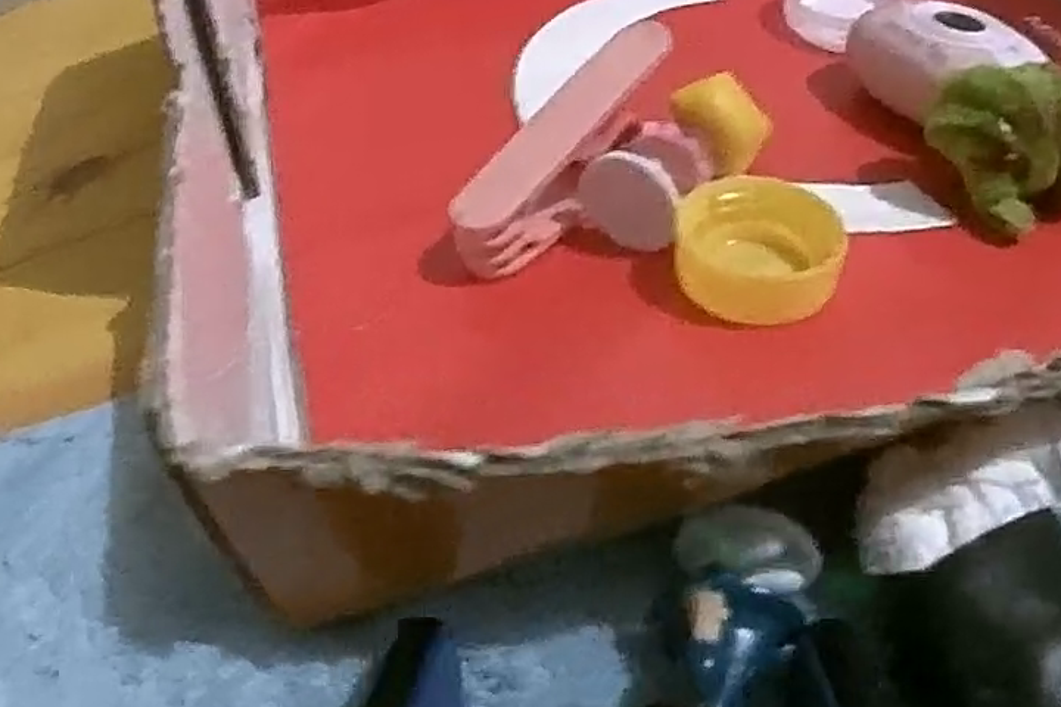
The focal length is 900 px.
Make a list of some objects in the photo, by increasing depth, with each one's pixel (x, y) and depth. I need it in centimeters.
1. pink hair clip: [522, 199]; 16.0 cm
2. yellow bottle cap: [747, 251]; 16.1 cm

